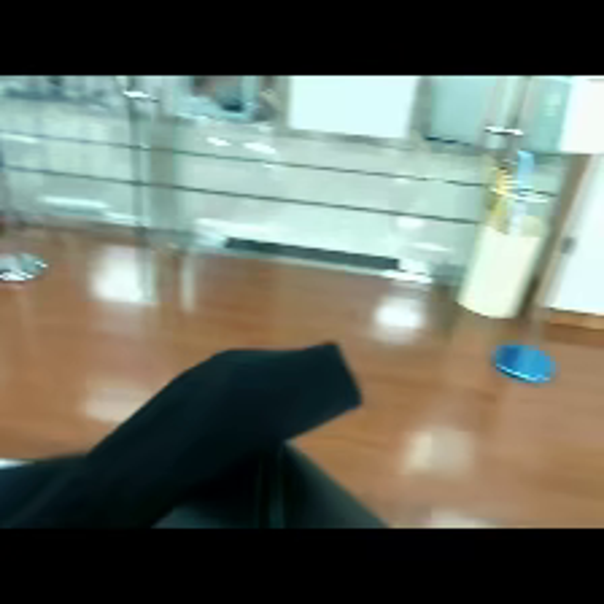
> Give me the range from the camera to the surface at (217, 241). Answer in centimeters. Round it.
Around 127 cm
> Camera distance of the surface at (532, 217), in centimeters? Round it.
Around 99 cm
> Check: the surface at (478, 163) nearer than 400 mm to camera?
No
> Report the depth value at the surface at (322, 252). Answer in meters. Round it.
Around 1.22 m
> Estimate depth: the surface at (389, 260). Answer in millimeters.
Around 1194 mm
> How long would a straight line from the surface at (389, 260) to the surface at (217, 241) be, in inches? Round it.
Around 14 in
